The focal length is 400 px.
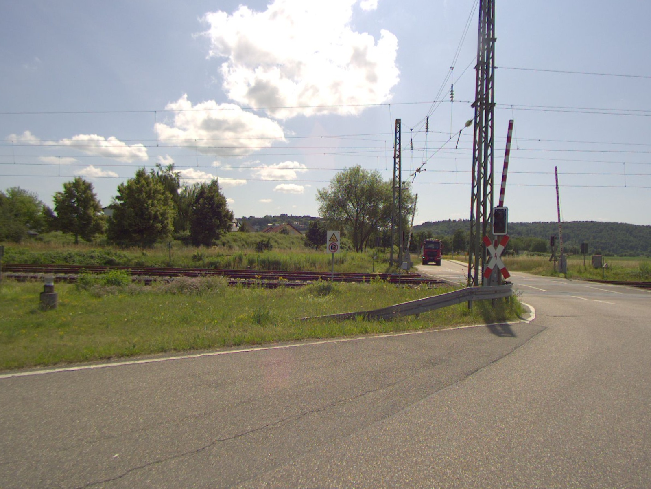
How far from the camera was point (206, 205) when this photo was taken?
157 feet

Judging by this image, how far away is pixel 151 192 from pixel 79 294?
30.6 metres

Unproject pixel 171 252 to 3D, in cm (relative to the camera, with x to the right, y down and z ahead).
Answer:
(-1254, 59, 3231)

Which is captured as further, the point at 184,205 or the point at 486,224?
the point at 184,205

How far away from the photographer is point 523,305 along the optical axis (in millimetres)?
11957

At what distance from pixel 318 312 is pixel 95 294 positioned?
8.12 meters

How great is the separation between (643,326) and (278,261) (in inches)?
954

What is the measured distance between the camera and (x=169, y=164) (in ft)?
171

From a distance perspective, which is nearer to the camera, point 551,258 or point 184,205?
point 551,258

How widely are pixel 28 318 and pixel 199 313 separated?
3.13 m

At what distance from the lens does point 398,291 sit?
41.5ft

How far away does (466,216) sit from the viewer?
14165 millimetres

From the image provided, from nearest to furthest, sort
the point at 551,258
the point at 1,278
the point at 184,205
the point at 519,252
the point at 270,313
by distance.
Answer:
the point at 270,313, the point at 1,278, the point at 551,258, the point at 519,252, the point at 184,205

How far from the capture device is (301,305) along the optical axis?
10204mm

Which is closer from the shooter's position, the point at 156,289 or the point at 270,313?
the point at 270,313

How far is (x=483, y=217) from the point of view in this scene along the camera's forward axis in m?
13.8

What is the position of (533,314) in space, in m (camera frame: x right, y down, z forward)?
(5.16, 1.67, 10.08)

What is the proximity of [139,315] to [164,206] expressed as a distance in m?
35.8

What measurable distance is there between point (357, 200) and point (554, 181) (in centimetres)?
2929

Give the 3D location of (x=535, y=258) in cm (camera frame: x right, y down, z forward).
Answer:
(1984, 130, 3855)

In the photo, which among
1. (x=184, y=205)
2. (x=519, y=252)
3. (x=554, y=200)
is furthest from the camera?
(x=184, y=205)

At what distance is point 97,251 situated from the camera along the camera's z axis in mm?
31482

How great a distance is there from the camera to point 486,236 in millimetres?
12342
